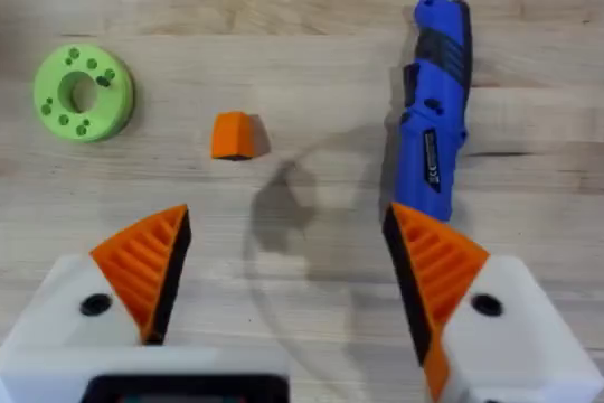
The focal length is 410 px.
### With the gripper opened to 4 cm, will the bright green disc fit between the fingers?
No

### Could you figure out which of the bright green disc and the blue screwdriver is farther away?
bright green disc

